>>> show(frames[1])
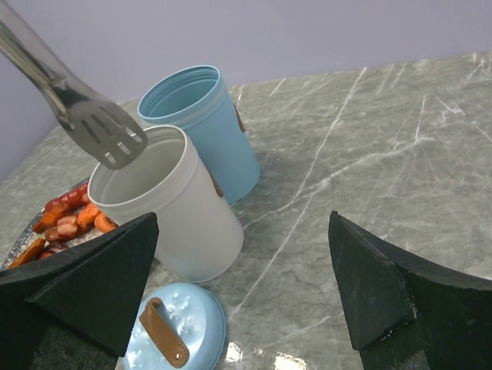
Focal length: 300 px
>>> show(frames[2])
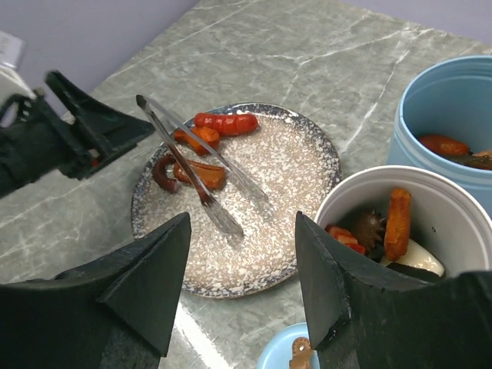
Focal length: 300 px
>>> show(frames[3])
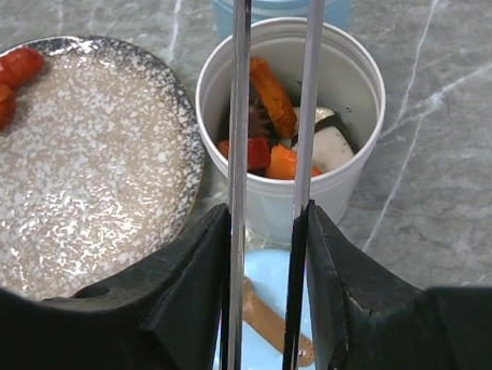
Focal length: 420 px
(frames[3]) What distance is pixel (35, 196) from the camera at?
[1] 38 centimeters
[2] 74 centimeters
[1]
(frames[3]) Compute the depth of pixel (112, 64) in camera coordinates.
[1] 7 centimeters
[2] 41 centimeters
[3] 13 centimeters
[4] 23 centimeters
[2]
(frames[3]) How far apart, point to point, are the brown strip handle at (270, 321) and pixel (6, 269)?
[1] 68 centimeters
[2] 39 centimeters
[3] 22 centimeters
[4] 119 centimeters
[3]
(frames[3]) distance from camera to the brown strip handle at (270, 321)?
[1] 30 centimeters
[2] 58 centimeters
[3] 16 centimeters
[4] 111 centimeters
[1]
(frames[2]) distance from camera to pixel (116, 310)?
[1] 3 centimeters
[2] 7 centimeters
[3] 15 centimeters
[2]
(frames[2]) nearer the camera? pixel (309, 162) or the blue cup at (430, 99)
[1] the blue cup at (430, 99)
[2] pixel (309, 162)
[1]
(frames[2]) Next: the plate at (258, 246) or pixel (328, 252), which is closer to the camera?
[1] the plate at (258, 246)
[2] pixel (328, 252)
[2]
